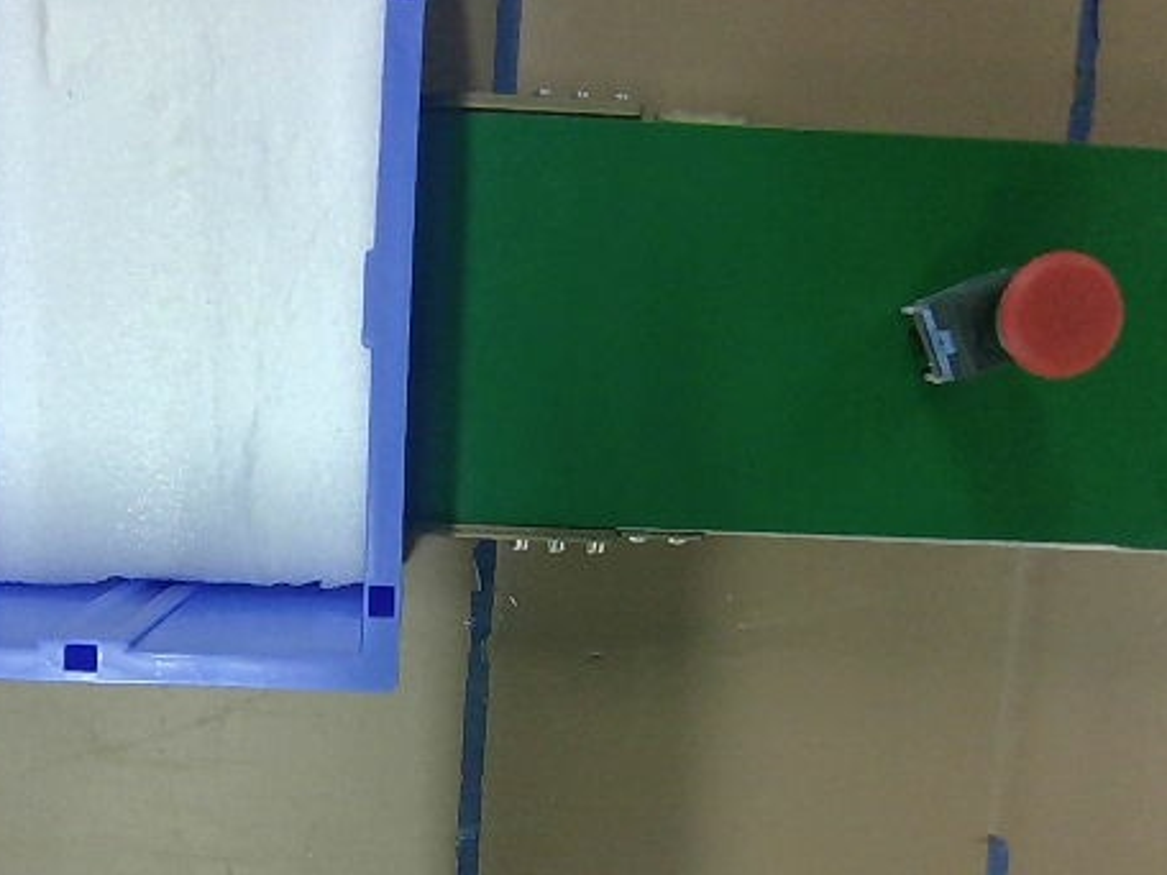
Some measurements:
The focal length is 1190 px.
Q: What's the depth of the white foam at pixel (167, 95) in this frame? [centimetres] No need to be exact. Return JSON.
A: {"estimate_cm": 46}
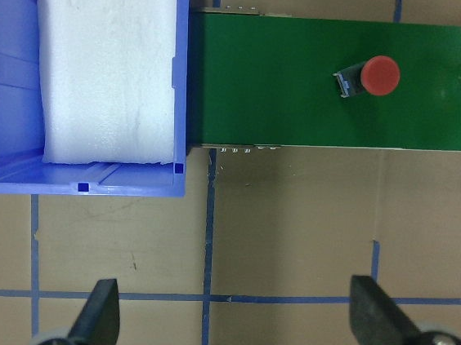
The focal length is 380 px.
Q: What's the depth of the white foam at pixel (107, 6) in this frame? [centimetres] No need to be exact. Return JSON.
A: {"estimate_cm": 46}
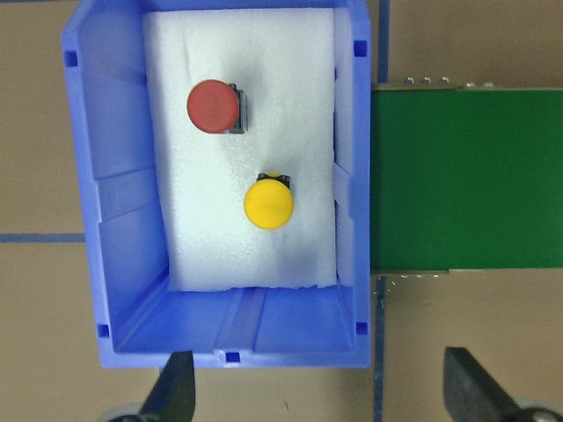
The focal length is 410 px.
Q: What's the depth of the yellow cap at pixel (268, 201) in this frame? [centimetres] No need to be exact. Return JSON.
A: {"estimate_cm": 31}
